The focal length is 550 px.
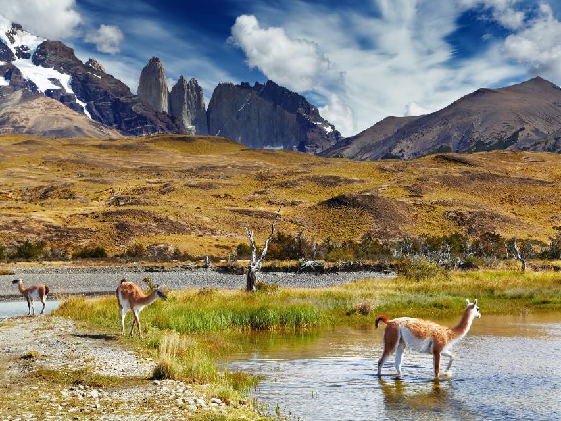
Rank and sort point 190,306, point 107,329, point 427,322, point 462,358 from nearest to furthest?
point 427,322, point 462,358, point 107,329, point 190,306

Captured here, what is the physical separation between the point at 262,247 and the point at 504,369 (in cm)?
6039

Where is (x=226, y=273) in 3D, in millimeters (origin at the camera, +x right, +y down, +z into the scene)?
(-5127, 5984, 52630)

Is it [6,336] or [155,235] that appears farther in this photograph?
[155,235]

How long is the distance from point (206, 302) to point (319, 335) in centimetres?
605

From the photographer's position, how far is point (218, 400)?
960 centimetres

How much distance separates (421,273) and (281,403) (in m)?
30.2

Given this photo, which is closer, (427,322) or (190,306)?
(427,322)

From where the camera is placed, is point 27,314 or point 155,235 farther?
point 155,235

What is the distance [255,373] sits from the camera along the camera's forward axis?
13055mm

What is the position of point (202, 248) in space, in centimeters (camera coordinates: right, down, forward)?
(-1019, 506, 7270)

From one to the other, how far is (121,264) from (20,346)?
4421cm

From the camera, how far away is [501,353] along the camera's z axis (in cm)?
1549

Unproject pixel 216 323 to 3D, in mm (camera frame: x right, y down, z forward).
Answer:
(-2369, 4195, 20562)

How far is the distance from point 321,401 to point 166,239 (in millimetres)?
67501

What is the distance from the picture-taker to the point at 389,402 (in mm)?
10474

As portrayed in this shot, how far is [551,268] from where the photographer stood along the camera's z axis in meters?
50.1

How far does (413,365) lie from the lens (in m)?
14.1

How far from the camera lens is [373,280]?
3820 cm

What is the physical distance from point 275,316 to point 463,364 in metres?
8.87

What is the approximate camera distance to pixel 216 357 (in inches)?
605

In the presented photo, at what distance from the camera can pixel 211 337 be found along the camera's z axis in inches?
736

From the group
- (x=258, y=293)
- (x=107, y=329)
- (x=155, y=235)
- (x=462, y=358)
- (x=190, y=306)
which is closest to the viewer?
(x=462, y=358)
